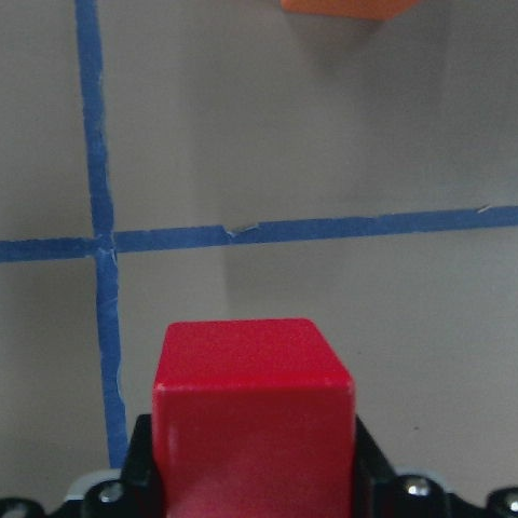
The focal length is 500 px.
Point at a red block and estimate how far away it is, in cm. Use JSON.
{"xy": [253, 418], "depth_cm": 12.2}
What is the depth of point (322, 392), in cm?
12.2
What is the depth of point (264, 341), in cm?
14.8
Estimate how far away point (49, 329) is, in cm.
23.4
